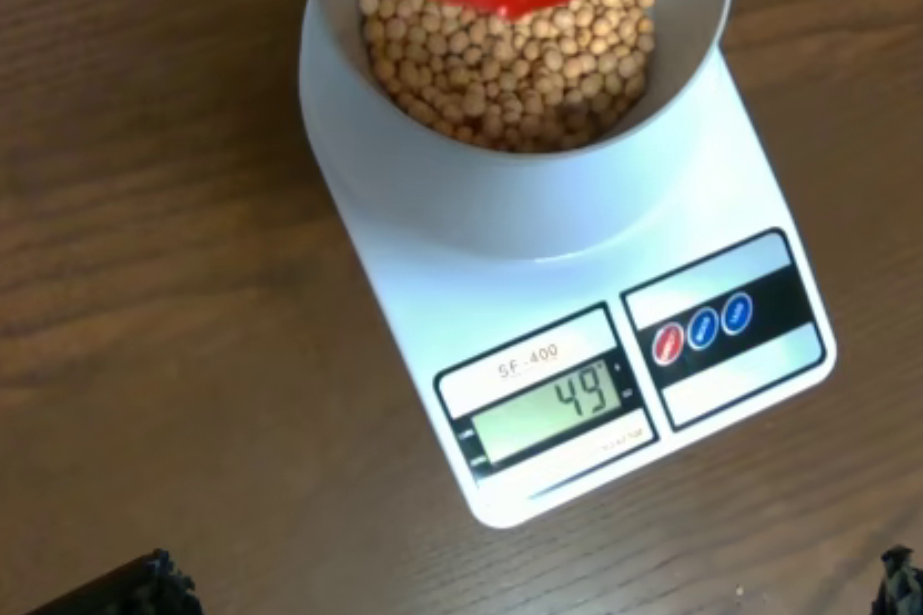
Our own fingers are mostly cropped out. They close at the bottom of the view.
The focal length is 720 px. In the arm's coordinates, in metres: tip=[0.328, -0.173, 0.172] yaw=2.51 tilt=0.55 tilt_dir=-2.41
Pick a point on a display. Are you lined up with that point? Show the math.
Display: at (544, 418)
Spot straight below the gripper: (473, 487)
Gap right in the picture: about 0.024 m
Gap up in the picture: about 0.024 m
Picture right, in the arm's axes = (cos(yaw), sin(yaw)) = (cos(2.51), sin(2.51)) = (-0.807, 0.590)
Picture up, in the arm's axes = (-sin(yaw), cos(yaw)) = (-0.590, -0.807)
Move = gap right * picture right + gap up * picture up = 0.024 * (-0.807, 0.590) + 0.024 * (-0.590, -0.807) = (-0.034, -0.005) m
Goal = tip + move = (0.328, -0.173) + (-0.034, -0.005) = (0.294, -0.178) m
Distance to move = sqrt((-0.034)^2 + (-0.005)^2) = 0.034 m
Lined up (within 0.02 m)? 0.034 >= 0.02, so no
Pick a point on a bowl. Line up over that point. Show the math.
Bowl: at (533, 203)
Spot straight below the gripper: (473, 487)
Gap right in the picture: about 0.015 m
Gap up in the picture: about 0.090 m
Picture right, in the arm's axes = (cos(yaw), sin(yaw)) = (cos(2.51), sin(2.51)) = (-0.807, 0.590)
Picture up, in the arm's axes = (-sin(yaw), cos(yaw)) = (-0.590, -0.807)
Move = gap right * picture right + gap up * picture up = 0.015 * (-0.807, 0.590) + 0.090 * (-0.590, -0.807) = (-0.065, -0.064) m
Goal = tip + move = (0.328, -0.173) + (-0.065, -0.064) = (0.263, -0.237) m
Distance to move = sqrt((-0.065)^2 + (-0.064)^2) = 0.091 m
Lined up before moving (within 0.02 m)? 0.091 >= 0.02, so no
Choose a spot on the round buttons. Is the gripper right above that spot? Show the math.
Round buttons: at (704, 329)
Spot straight below the gripper: (473, 487)
Gap right in the picture: about 0.084 m
Gap up in the picture: about 0.058 m
Picture right, in the arm's axes = (cos(yaw), sin(yaw)) = (cos(2.51), sin(2.51)) = (-0.807, 0.590)
Picture up, in the arm's axes = (-sin(yaw), cos(yaw)) = (-0.590, -0.807)
Move = gap right * picture right + gap up * picture up = 0.084 * (-0.807, 0.590) + 0.058 * (-0.590, -0.807) = (-0.102, 0.003) m
Goal = tip + move = (0.328, -0.173) + (-0.102, 0.003) = (0.226, -0.170) m
Distance to move = sqrt((-0.102)^2 + 0.003^2) = 0.102 m
Lined up (within 0.02 m)? 0.102 >= 0.02, so no
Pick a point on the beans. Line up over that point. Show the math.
Beans: at (513, 65)
Spot straight below the gripper: (473, 487)
Gap right in the picture: about 0.008 m
Gap up in the picture: about 0.135 m
Picture right, in the arm's axes = (cos(yaw), sin(yaw)) = (cos(2.51), sin(2.51)) = (-0.807, 0.590)
Picture up, in the arm's axes = (-sin(yaw), cos(yaw)) = (-0.590, -0.807)
Move = gap right * picture right + gap up * picture up = 0.008 * (-0.807, 0.590) + 0.135 * (-0.590, -0.807) = (-0.086, -0.104) m
Goal = tip + move = (0.328, -0.173) + (-0.086, -0.104) = (0.242, -0.277) m
Distance to move = sqrt((-0.086)^2 + (-0.104)^2) = 0.135 m
Lined up before moving (within 0.02 m)? 0.135 >= 0.02, so no
